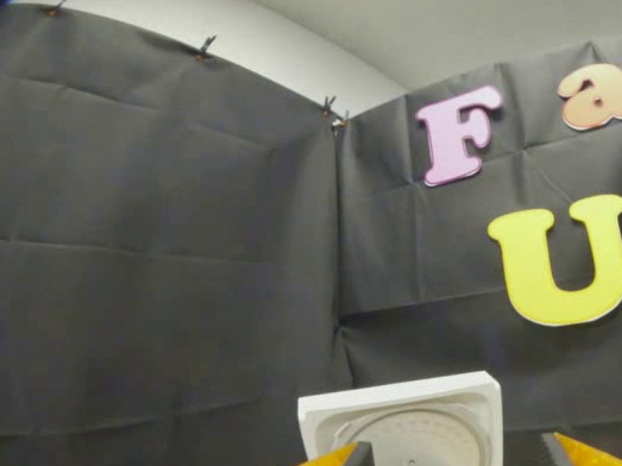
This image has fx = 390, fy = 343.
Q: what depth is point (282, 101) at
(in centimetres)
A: That's 136.1cm.
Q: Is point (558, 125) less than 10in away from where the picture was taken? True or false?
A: False
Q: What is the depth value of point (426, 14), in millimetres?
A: 2321mm.
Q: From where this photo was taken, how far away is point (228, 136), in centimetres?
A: Close to 114.1cm.
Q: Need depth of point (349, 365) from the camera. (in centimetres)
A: That's 114.8cm.
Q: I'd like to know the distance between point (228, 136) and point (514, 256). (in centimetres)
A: That's roughly 91.4cm.
